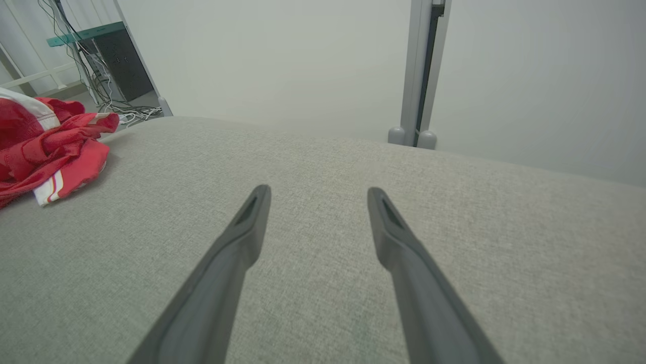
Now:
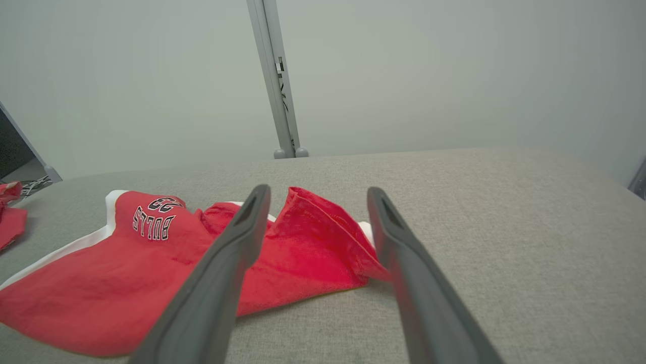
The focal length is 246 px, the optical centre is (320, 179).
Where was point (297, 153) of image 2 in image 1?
[420, 137]
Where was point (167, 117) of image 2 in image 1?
[276, 64]
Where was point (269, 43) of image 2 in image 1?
out of view
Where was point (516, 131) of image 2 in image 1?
out of view
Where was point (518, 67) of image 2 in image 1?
out of view
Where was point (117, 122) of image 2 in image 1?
[227, 62]
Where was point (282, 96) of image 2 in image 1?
[428, 57]
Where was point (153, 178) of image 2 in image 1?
[250, 139]
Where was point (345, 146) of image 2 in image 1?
[496, 143]
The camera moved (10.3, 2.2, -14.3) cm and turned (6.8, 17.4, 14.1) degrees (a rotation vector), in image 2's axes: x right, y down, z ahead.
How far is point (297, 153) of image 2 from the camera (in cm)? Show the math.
Match in image 1: (420, 137)
Lens distortion: small
With the camera's turn undone = (420, 137) rotated by (-6.8, -17.4, -14.1) degrees = (332, 156)
Parallax in x = 332 − 297 = 35 px
Pixels from centre = 332 − 320 = 12 px
Depth = (focal length × move right − pixels from centre × move ahead) ÷ parallax = (246 × 10.3 − 12 × (-14.3)) ÷ 35 = (2533.8 − (-171.6)) ÷ 35 = 2705.4 ÷ 35 = 77.3 cm
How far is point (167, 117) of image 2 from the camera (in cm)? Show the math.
Match in image 1: (276, 64)
Lens distortion: small
With the camera's turn undone = (276, 64) rotated by (-6.8, -17.4, -14.1) degrees = (170, 111)
Parallax in y = 111 − 117 = -6 px, too small to triangulate
Depth by eye ≈ 74.0 cm
